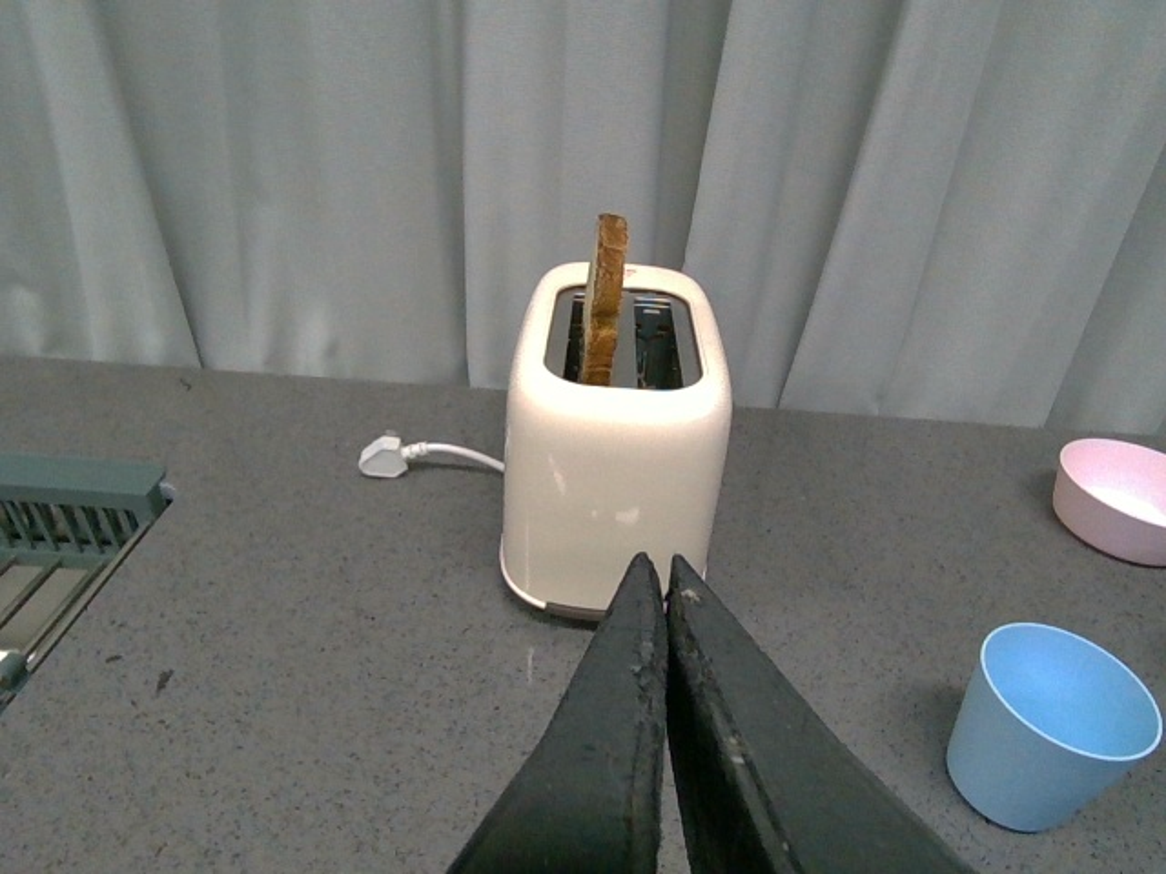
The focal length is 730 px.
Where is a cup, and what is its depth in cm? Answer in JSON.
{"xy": [1026, 745], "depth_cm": 33.0}
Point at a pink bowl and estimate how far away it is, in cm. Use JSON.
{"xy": [1112, 481], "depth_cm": 61.6}
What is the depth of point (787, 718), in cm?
6.9
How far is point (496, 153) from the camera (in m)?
0.605
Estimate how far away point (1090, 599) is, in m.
0.514
